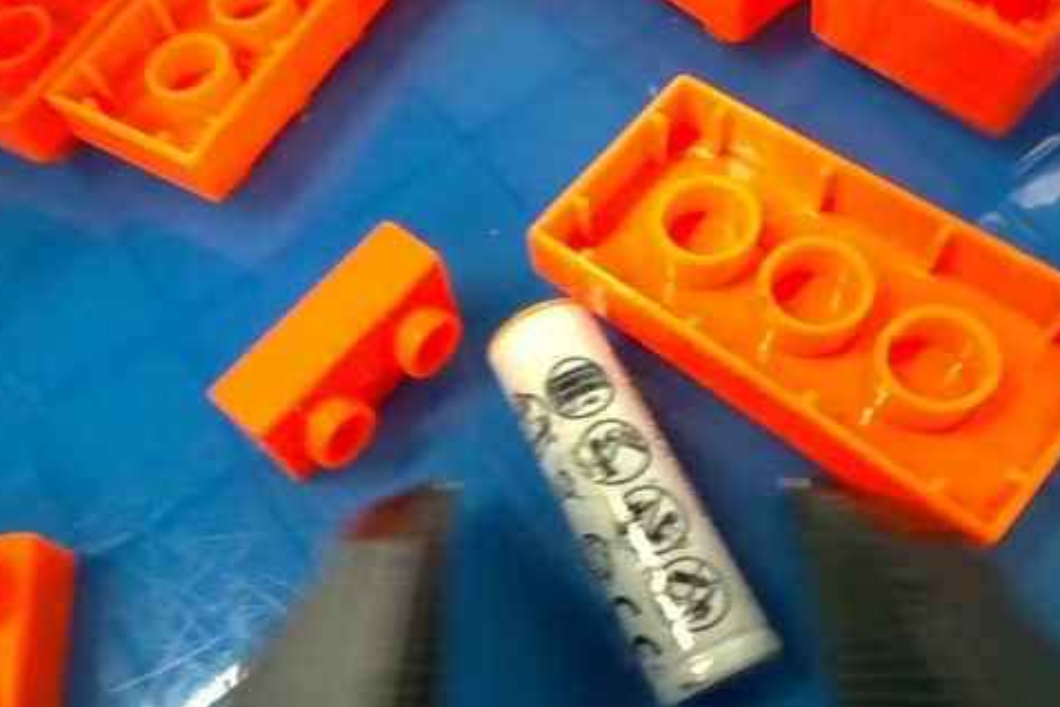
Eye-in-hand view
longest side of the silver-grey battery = 5 centimeters
